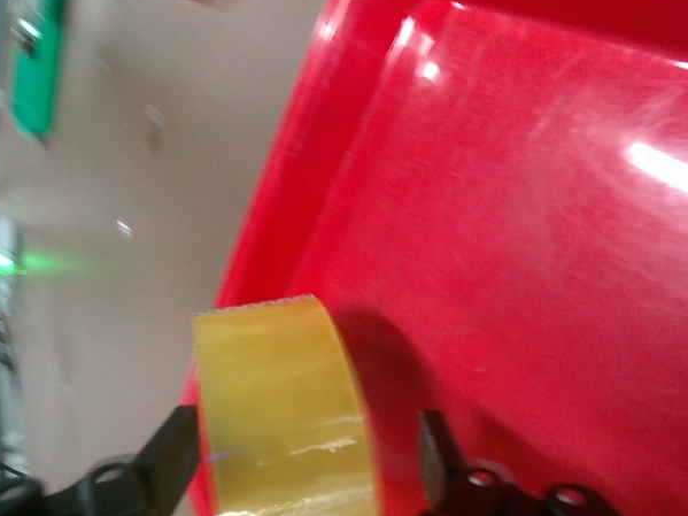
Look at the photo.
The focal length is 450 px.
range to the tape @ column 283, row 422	0.127 meters
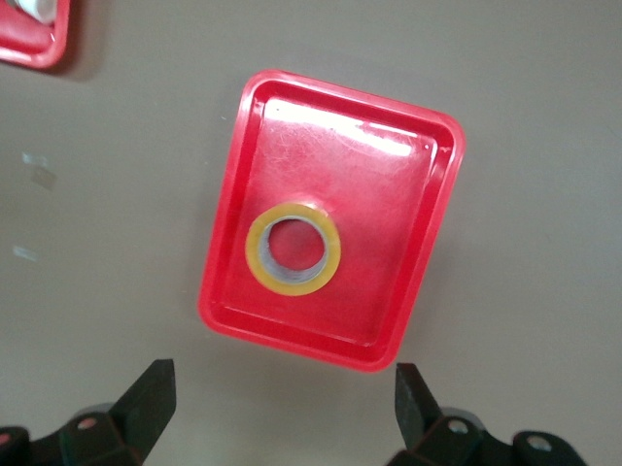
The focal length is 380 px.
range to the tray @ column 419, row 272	0.466 meters
